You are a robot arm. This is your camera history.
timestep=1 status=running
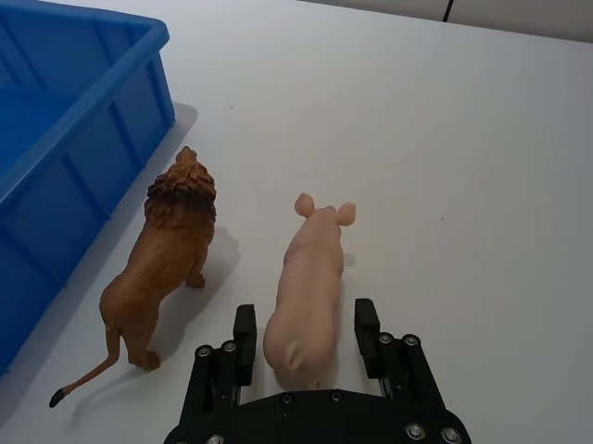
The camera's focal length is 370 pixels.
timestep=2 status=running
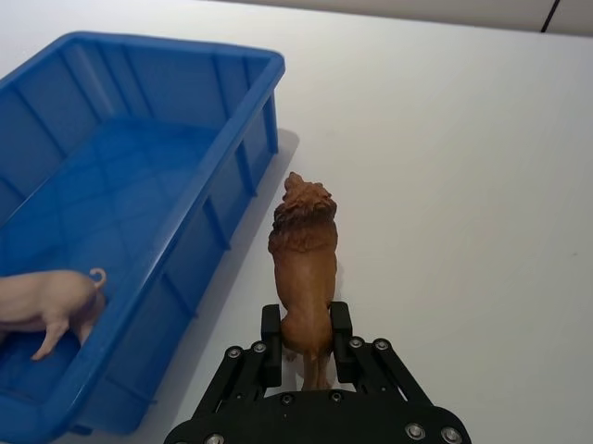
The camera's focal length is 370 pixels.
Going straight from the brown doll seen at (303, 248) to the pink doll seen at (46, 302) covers 5.2 inches.
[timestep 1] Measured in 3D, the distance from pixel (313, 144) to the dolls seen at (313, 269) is 5.5 inches.
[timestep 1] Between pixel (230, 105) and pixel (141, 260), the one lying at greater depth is pixel (230, 105).
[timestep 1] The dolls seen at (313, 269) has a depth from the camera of 6.5 inches.
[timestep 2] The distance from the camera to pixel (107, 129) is 12.2 inches.
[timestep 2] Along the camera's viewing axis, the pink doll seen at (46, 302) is 7.1 inches out.
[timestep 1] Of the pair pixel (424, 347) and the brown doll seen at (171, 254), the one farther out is pixel (424, 347).
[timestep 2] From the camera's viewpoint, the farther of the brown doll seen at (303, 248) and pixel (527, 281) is pixel (527, 281).
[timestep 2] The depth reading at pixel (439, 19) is 16.4 inches.
